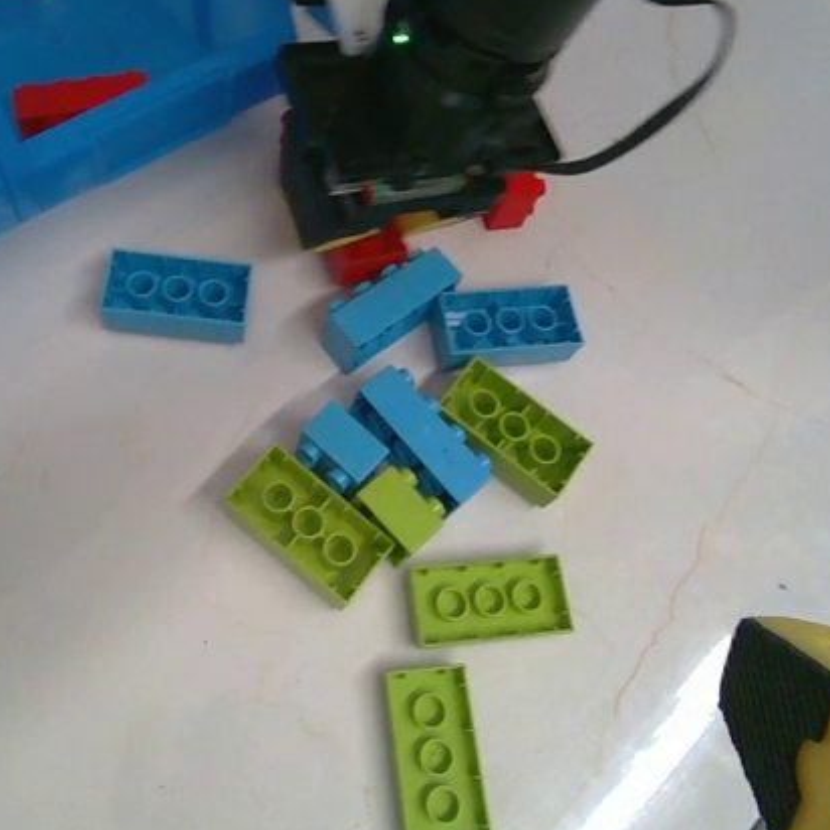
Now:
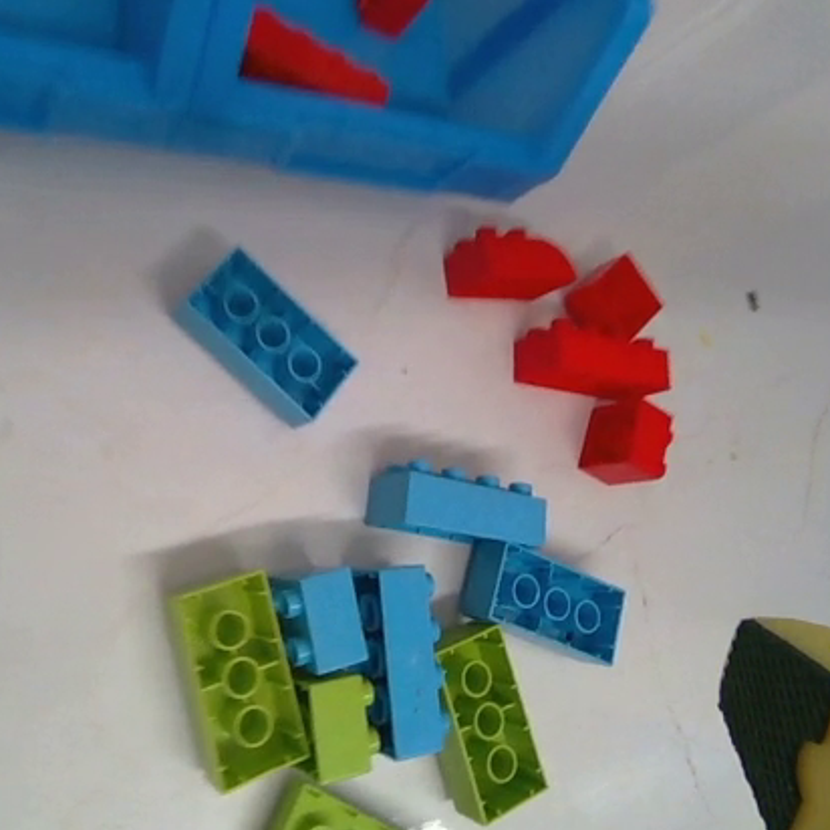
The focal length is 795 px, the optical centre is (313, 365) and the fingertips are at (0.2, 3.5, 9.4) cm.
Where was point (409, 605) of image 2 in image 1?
[399, 398]
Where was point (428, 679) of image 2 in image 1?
[448, 437]
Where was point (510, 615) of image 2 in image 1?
[474, 344]
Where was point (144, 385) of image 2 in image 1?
[117, 384]
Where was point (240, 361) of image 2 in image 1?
[170, 320]
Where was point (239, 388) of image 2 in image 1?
[185, 343]
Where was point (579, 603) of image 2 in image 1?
[530, 311]
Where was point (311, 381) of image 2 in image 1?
[226, 301]
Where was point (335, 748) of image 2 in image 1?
[406, 524]
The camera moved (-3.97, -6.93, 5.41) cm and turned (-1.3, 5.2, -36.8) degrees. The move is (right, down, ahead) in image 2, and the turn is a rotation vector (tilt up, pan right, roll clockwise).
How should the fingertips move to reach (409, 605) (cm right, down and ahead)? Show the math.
Match in image 1: (399, 398)
Lens distortion: small
With the camera's turn undone = (399, 398) rotated by (1.3, -5.2, 36.8) degrees = (300, 403)
Disparity in y = 403 - 605 = -202 px
Pixels from centre = 403 - 365 = 38 px
Depth = (focal length * move down - pixels from centre * move ahead) / disparity = (795 * (-6.93) - 38 * 5.41) / (-202) = (-5509.35 - 205.58) / (-202) = -5714.93 / (-202) = 28.3 cm
Right of the camera = (x - centre x) * depth / focal length = (409 - 313) * 28.3 / 795 = 3.4 cm
Down from the camera = (y - centre y) * depth / focal length = (605 - 365) * 28.3 / 795 = 8.5 cm
From the fingertips = (right, down, depth) - fingertips = (3.4, 8.5, 28.3) - (0.2, 3.5, 9.4) = (3.2, 5.0, 18.9) cm
Between the fingers? no
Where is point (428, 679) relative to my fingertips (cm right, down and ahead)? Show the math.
Match in image 1: (448, 437)
Lens distortion: small
With the camera's turn undone = (448, 437) rotated by (1.3, -5.2, 36.8) degrees = (316, 463)
Disparity in y = 463 - 679 = -216 px
Pixels from centre = 463 - 365 = 98 px
Depth = (focal length * move down - pixels from centre * move ahead) / disparity = (795 * (-6.93) - 98 * 5.41) / (-216) = (-5509.35 - 530.18) / (-216) = -6039.53 / (-216) = 28.0 cm
Right of the camera = (x - centre x) * depth / focal length = (428 - 313) * 28.0 / 795 = 4.1 cm
Down from the camera = (y - centre y) * depth / focal length = (679 - 365) * 28.0 / 795 = 11.1 cm
From the fingertips = (right, down, depth) - fingertips = (4.1, 11.1, 28.0) - (0.2, 3.5, 9.4) = (3.9, 7.6, 18.6) cm
Between the fingers? no
